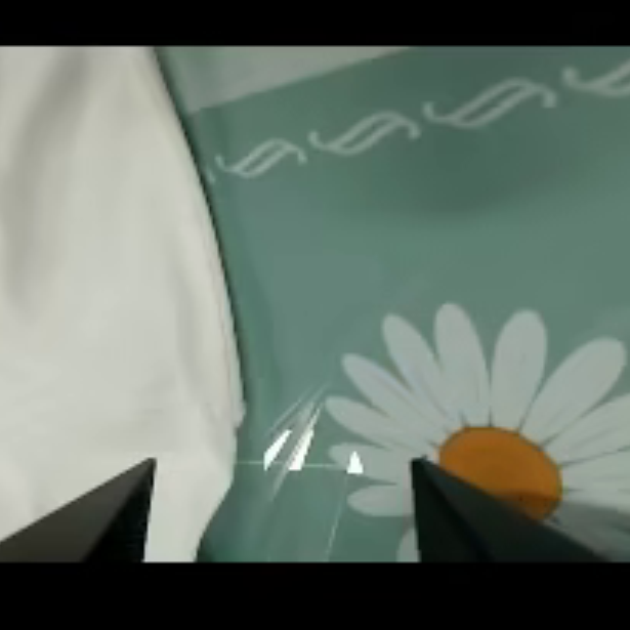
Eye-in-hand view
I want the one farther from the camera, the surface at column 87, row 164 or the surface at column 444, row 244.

Looks like the surface at column 87, row 164.

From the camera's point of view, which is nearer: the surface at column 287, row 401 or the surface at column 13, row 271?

Pretty sure it's the surface at column 287, row 401.

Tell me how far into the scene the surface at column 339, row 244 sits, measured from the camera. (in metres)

That's 0.216 m.

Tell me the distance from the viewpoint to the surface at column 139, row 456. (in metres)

0.314 m, roughly.

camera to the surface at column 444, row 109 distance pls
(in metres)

That's 0.186 m.

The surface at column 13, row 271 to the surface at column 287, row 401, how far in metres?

Best guess: 0.136 m.

